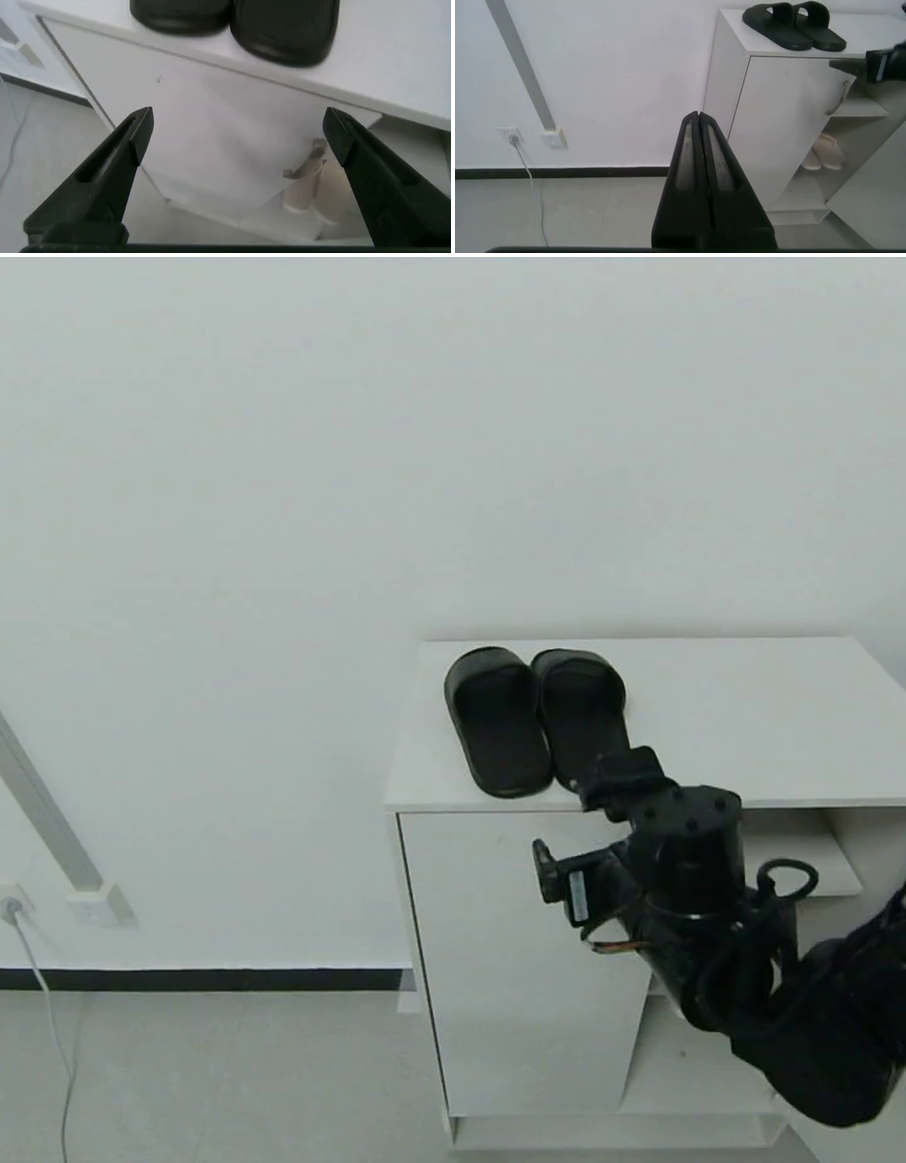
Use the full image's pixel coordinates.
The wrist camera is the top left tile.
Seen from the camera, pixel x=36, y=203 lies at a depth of 32.6 in.
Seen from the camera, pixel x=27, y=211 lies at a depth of 32.0 in.
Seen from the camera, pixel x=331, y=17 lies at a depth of 8.9 in.
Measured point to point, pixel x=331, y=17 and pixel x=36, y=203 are 41.9 in apart.
